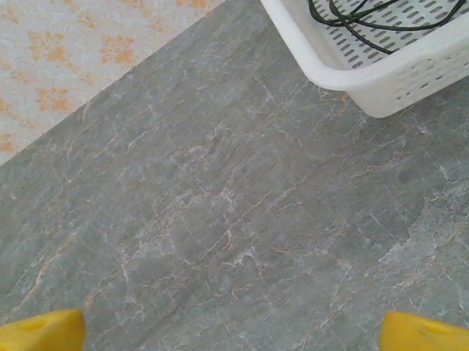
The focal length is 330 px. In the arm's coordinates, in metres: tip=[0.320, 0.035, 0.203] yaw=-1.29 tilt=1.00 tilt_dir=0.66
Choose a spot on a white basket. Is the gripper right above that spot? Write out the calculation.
White basket: pixel (423, 54)
Where the gripper would land: (361, 345)
Offset right in the image ~ 0.077 m
Offset up in the image ~ 0.147 m
Image right, in the arm's axes = (cos(yaw), sin(yaw)) = (cos(-1.29), sin(-1.29)) = (0.277, -0.961)
Image up, in the arm's axes = (-sin(yaw), cos(yaw)) = (0.961, 0.277)
Move = offset right * image right + offset up * image up = 0.077 * (0.277, -0.961) + 0.147 * (0.961, 0.277) = (0.163, -0.033) m
Target = tip + move = (0.320, 0.035) + (0.163, -0.033) = (0.483, 0.002) m
Distance to move = sqrt(0.163**2 + (-0.033)**2) = 0.166 m
Lined up (within 0.02 m)? 0.166 >= 0.02, so no
